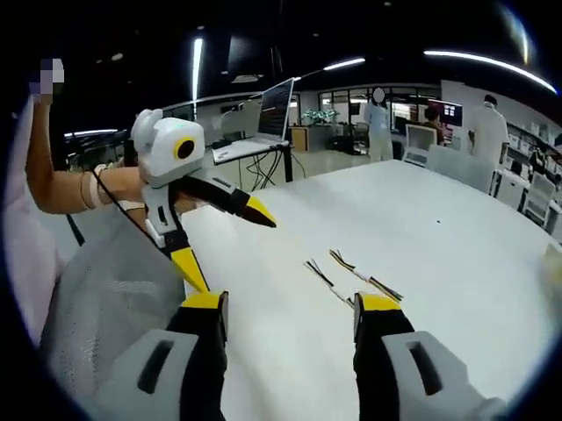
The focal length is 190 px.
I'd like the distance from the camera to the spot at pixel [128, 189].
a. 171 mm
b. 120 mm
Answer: a.
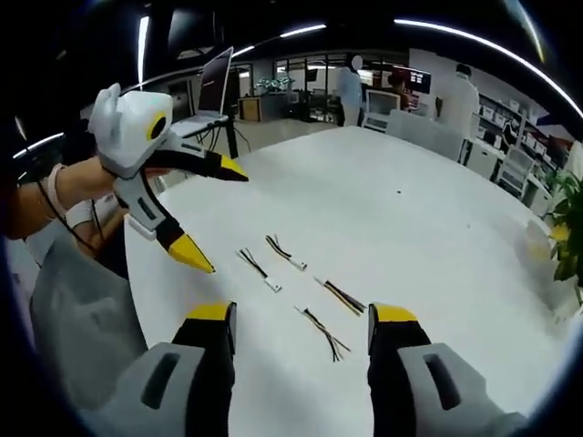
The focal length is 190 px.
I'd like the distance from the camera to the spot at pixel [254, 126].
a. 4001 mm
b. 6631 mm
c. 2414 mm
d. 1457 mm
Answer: a.
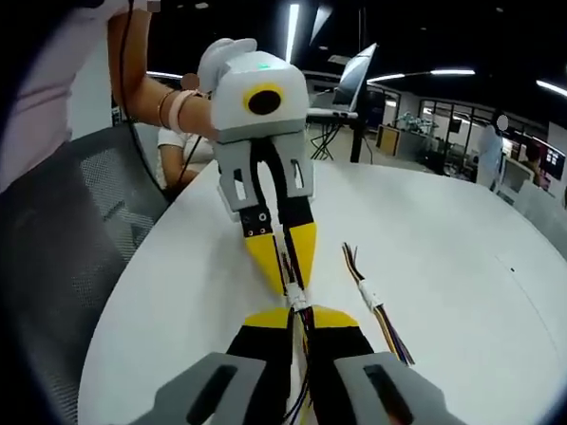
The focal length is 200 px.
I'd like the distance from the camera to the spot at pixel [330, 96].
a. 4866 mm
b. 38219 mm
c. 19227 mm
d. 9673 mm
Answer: a.
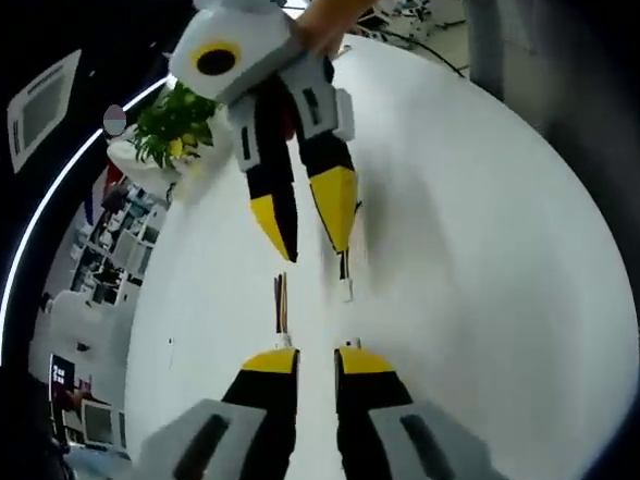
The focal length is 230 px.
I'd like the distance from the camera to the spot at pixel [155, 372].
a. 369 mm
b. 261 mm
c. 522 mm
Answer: a.
